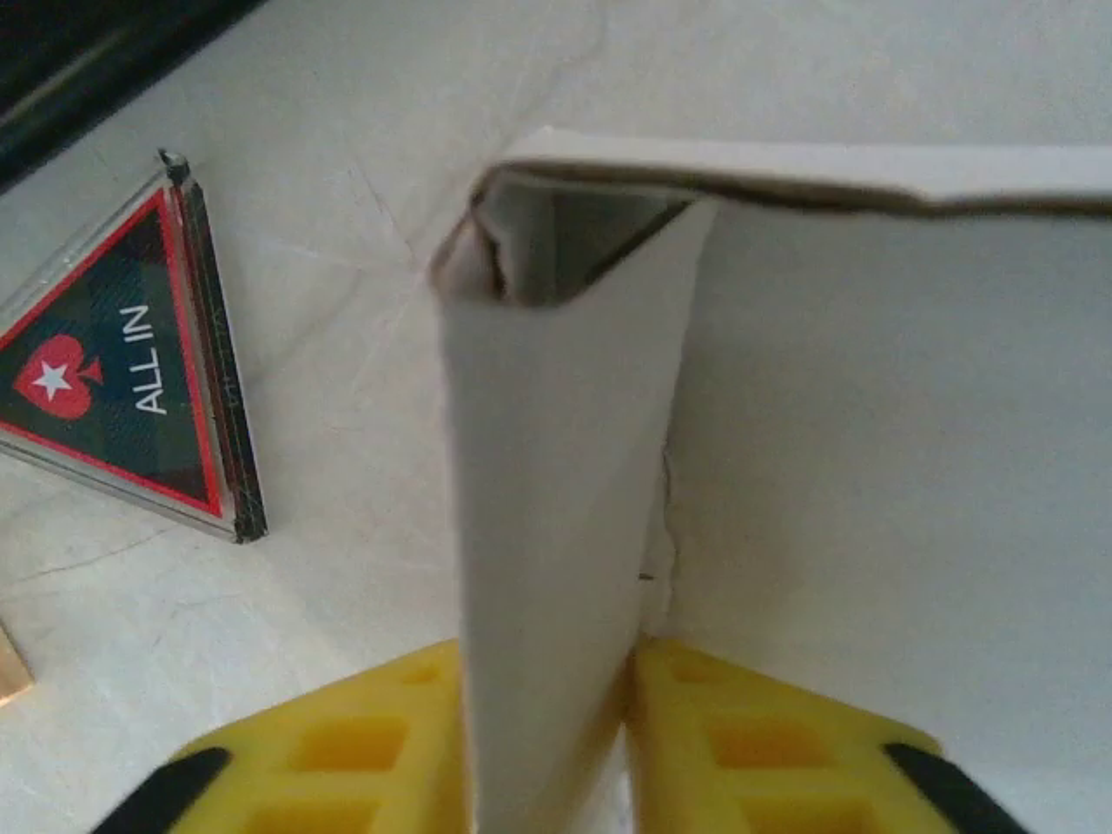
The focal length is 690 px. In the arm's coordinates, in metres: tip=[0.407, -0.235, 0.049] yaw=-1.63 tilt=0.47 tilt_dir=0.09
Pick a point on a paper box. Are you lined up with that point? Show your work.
Paper box: at (782, 395)
Spot straight below the gripper: (562, 620)
Gap right in the picture ~ 0.038 m
Gap up in the picture ~ 0.039 m
Picture right, in the arm's axes = (cos(yaw), sin(yaw)) = (cos(-1.63), sin(-1.63)) = (-0.059, -0.998)
Picture up, in the arm's axes = (-sin(yaw), cos(yaw)) = (0.998, -0.059)
Move = gap right * picture right + gap up * picture up = 0.038 * (-0.059, -0.998) + 0.039 * (0.998, -0.059) = (0.037, -0.040) m
Target = tip + move = (0.407, -0.235) + (0.037, -0.040) = (0.444, -0.275) m
Length of the move = sqrt(0.037**2 + (-0.040)**2) = 0.054 m
Lined up (within 0.02 m)? 0.054 >= 0.02, so no
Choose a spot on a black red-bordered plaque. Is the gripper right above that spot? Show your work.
Black red-bordered plaque: at (117, 360)
Spot straight below the gripper: (562, 620)
Gap right in the picture ~ -0.078 m
Gap up in the picture ~ 0.046 m
Picture right, in the arm's axes = (cos(yaw), sin(yaw)) = (cos(-1.63), sin(-1.63)) = (-0.059, -0.998)
Picture up, in the arm's axes = (-sin(yaw), cos(yaw)) = (0.998, -0.059)
Move = gap right * picture right + gap up * picture up = -0.078 * (-0.059, -0.998) + 0.046 * (0.998, -0.059) = (0.051, 0.075) m
Target = tip + move = (0.407, -0.235) + (0.051, 0.075) = (0.458, -0.160) m
Length of the move = sqrt(0.051**2 + 0.075**2) = 0.091 m
Lined up (within 0.02 m)? 0.091 >= 0.02, so no
